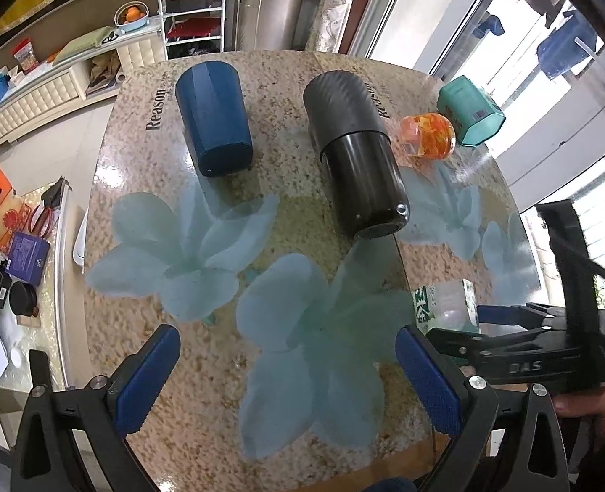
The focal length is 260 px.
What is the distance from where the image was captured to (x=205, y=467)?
0.151 metres

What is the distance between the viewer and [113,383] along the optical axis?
5.8 centimetres

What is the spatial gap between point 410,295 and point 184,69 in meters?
0.436

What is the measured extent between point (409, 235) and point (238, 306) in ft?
0.633

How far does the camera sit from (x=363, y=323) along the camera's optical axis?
0.739 ft

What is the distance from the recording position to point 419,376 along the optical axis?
3.36 inches

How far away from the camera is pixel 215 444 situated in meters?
0.162

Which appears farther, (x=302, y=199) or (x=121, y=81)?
(x=121, y=81)

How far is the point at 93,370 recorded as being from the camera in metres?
0.156

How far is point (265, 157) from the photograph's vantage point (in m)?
0.264

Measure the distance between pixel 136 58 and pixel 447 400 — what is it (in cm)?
168.8

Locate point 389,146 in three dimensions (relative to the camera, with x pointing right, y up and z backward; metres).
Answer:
(0.082, 0.094, -0.220)

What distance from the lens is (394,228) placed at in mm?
221

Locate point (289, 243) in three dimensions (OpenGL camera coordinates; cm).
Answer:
(-1.2, 0.3, -23.6)

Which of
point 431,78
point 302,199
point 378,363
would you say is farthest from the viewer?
point 431,78

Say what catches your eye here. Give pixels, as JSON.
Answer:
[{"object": "fruit bowl", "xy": [130, 16]}]

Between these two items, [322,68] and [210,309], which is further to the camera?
[322,68]

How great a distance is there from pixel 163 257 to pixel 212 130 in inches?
4.73
